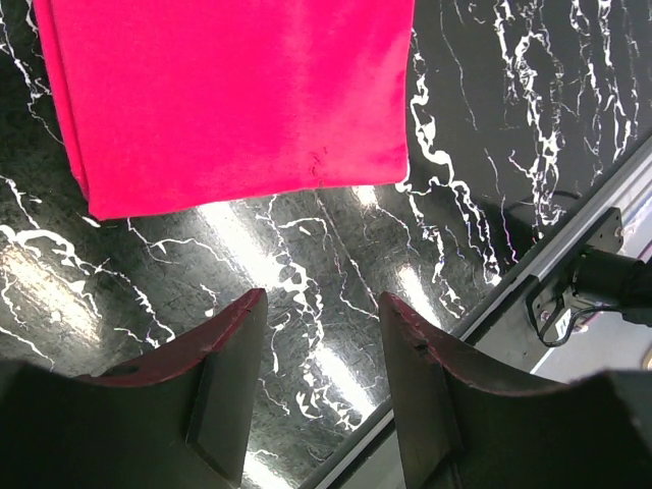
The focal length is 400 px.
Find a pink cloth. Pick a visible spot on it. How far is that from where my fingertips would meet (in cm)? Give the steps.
Where the fingertips would meet: at (322, 299), depth ≈ 14.9 cm
Pink cloth: at (194, 102), depth ≈ 21.5 cm
Forward = object depth - fingertip depth = 21.5 - 14.9 = 6.6 cm
Right of the fingertips ≈ -7.1 cm
Down from the fingertips ≈ -9.9 cm
Straight-line distance = √(forward² + right² + down²) = √(6.6² + (-7.1)² + (-9.9)²) = 13.9 cm
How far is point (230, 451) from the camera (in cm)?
9.8
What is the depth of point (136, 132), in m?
0.208
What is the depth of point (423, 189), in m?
0.353
